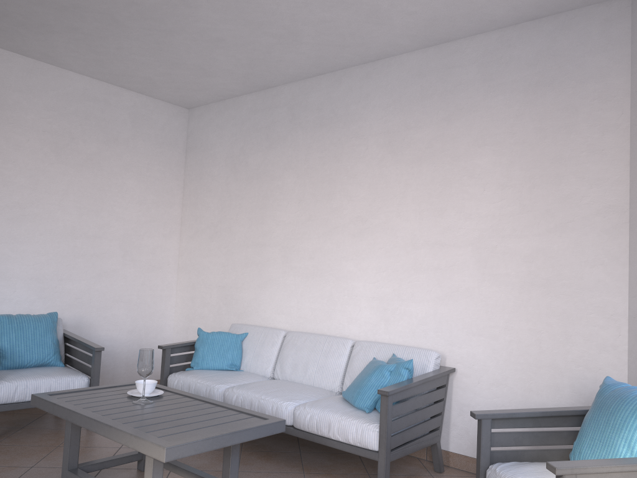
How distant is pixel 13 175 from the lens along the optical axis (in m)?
4.50

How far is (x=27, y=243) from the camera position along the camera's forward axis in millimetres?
4579

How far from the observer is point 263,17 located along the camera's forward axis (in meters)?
3.67

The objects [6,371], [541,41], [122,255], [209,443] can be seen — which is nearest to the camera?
[209,443]

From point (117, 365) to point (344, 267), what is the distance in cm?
247

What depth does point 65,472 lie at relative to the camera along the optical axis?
9.58ft

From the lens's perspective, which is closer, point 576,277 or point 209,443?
point 209,443

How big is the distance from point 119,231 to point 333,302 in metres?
2.25

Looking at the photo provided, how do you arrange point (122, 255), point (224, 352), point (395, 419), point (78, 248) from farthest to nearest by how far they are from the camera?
point (122, 255) → point (78, 248) → point (224, 352) → point (395, 419)

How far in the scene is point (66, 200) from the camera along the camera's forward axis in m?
4.83

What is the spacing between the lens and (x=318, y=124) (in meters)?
4.63

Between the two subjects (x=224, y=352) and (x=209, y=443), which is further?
(x=224, y=352)

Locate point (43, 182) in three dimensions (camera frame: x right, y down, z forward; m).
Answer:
(-2.33, -0.48, 4.68)

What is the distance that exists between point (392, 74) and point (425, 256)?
1.42 m

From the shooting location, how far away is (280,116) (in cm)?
493

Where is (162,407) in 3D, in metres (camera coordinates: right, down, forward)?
(-0.83, 0.89, 2.92)

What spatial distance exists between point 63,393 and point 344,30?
290 centimetres

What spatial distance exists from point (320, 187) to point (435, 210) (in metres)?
1.09

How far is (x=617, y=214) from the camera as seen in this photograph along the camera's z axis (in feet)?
10.2

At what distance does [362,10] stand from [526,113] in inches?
48.4

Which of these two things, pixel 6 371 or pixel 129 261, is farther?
pixel 129 261

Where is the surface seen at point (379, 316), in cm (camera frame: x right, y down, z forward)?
(45, 57, 407)

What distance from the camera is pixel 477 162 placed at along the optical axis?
368 centimetres
